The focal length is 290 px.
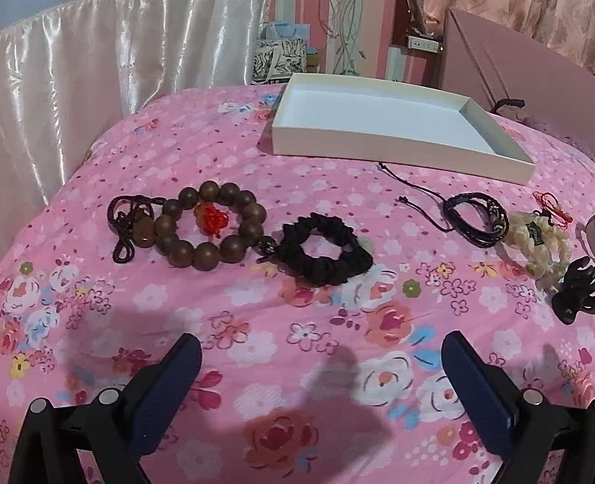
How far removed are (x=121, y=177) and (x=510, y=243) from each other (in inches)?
15.95

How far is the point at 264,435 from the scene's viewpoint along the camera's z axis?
0.128 m

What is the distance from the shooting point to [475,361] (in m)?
0.078

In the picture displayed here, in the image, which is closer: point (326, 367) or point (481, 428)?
point (481, 428)

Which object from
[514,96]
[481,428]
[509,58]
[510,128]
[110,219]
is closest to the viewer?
[481,428]

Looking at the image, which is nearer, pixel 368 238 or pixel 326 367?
pixel 326 367

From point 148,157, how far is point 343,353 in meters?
0.298

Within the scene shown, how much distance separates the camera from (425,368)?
0.151 m

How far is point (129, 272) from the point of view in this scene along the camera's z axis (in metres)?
0.201

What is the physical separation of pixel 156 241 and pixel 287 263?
106 mm

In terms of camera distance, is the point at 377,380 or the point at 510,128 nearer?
the point at 377,380

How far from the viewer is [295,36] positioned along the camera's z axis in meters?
1.060

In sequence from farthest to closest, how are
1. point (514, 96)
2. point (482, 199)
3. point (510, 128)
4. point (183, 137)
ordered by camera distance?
point (514, 96) > point (510, 128) > point (183, 137) > point (482, 199)

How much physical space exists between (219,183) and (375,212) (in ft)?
0.493

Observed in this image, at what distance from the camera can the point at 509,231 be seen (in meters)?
0.215

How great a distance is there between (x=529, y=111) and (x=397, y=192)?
1480 mm

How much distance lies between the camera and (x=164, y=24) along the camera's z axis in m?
0.393

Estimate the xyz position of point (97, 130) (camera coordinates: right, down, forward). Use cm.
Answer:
(-32.4, -18.1, 36.5)

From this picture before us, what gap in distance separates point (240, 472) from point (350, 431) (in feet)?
0.205

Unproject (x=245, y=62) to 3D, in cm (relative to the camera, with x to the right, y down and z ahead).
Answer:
(-15.6, -51.4, 72.1)

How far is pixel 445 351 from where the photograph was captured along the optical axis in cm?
10.1

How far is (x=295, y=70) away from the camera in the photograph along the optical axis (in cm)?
88.7

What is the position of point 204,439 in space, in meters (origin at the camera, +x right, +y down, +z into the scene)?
(-0.052, 0.103, 0.124)
